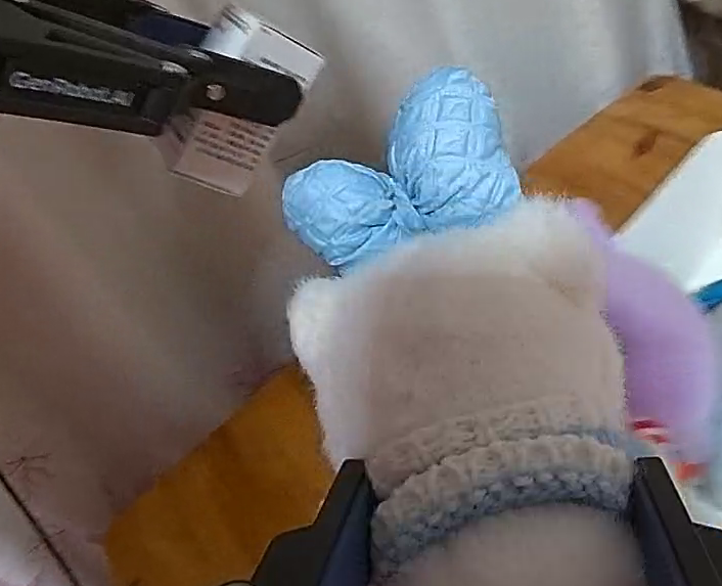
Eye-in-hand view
Measured point to point, the surface at (275, 262) and the surface at (372, 204) are 15.2 in apart.
Measured point to point, the surface at (197, 2) and the surface at (417, 465) are 16.5 in apart.
Measured point to point, the surface at (377, 513) and the surface at (352, 1) are 15.7 in apart.
The surface at (377, 513) sits 3.9 in from the camera.
From the lens, the surface at (275, 262) is about 20.2 in away.
From where the picture was taken, the surface at (372, 204) is about 5.3 in away.
As far as I can tell, the surface at (542, 21) is 19.5 in from the camera.
